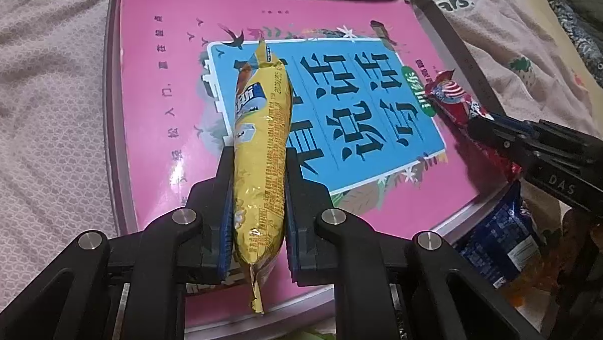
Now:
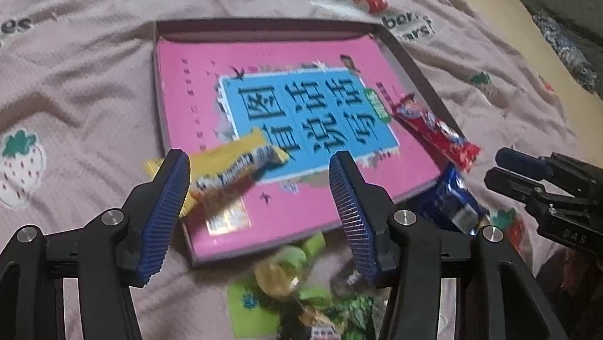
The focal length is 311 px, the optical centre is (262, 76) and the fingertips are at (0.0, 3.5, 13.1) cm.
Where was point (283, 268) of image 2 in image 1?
out of view
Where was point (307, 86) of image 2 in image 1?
[331, 60]
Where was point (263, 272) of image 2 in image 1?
out of view
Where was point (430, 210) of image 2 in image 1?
[485, 242]
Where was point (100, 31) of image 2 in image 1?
out of view
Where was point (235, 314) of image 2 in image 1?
out of view
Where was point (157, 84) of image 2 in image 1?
[113, 52]
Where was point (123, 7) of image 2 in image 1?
out of view
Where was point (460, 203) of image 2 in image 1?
[522, 235]
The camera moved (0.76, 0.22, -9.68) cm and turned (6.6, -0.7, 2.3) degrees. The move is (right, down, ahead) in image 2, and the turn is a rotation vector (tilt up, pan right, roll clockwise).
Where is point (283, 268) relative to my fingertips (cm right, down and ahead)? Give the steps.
In image 1: out of view, so can't triangulate
Depth ≈ 16.2 cm
Right of the camera ≈ 1.3 cm
Down from the camera ≈ 11.6 cm
Offset = (right, down, depth) - fingertips = (1.3, 11.6, 16.2) - (0.0, 3.5, 13.1) = (1.3, 8.1, 3.1) cm
Between the fingers? no
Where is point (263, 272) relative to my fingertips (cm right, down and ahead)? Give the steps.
In image 1: out of view, so can't triangulate
Depth ≈ 16.4 cm
Right of the camera ≈ 0.1 cm
Down from the camera ≈ 12.1 cm
Offset = (right, down, depth) - fingertips = (0.1, 12.1, 16.4) - (0.0, 3.5, 13.1) = (0.1, 8.6, 3.3) cm
Between the fingers? no
